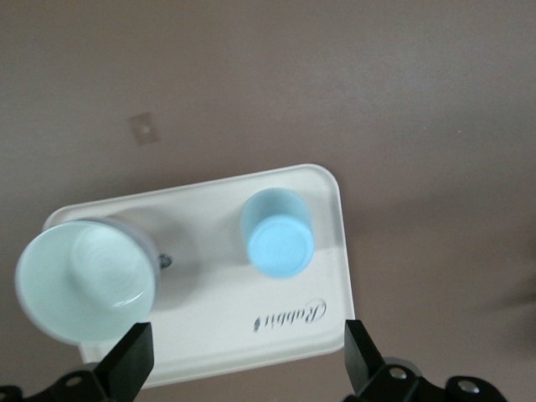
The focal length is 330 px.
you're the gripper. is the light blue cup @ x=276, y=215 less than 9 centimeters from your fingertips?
no
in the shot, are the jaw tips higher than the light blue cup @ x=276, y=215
no
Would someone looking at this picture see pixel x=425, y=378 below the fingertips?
yes
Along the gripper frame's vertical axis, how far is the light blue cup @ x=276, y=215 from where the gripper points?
up: 4.4 centimeters
